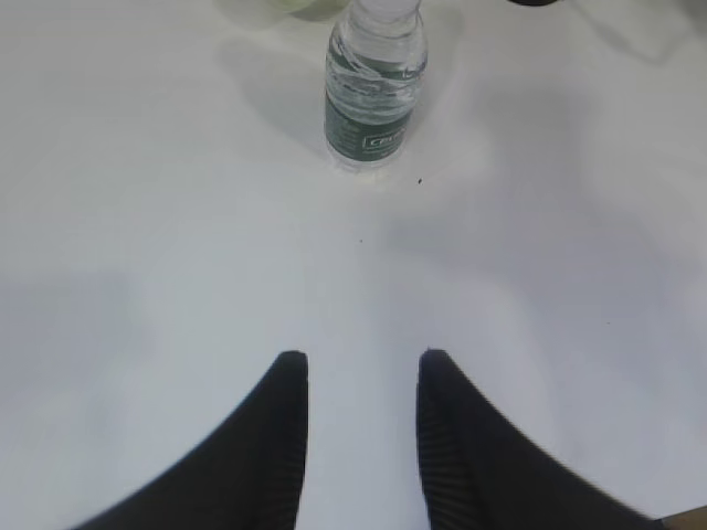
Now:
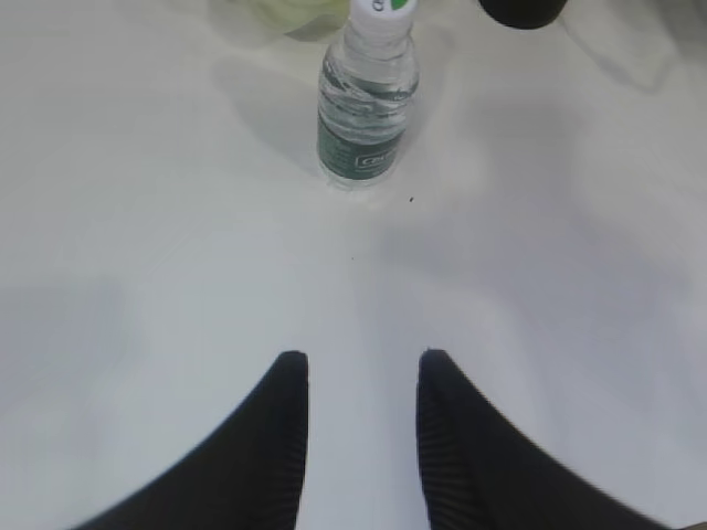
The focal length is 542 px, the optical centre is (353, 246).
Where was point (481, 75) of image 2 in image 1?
[489, 54]
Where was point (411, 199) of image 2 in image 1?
[419, 181]
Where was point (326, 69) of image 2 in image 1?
[333, 48]
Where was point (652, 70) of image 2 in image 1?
[664, 46]
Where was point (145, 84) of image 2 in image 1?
[150, 67]
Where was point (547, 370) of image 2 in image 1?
[557, 351]
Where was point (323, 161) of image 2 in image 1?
[330, 143]
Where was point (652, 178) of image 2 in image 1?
[664, 157]
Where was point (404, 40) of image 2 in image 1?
[413, 15]
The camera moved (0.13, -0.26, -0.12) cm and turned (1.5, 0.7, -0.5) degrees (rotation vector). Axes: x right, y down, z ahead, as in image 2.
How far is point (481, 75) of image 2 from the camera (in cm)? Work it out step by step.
Match in image 1: (489, 54)
Lens distortion: small
Without the rotation = (489, 54) rotated by (-1.5, -0.7, 0.5) degrees = (482, 72)
Parallax in y = 72 - 75 = -3 px, too small to triangulate
Depth by eye ≈ 45.7 cm
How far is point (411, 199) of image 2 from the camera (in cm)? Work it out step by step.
Match in image 1: (419, 181)
Lens distortion: small
Without the rotation = (419, 181) rotated by (-1.5, -0.7, 0.5) degrees = (413, 196)
Parallax in y = 196 - 199 = -3 px, too small to triangulate
Depth by eye ≈ 42.0 cm
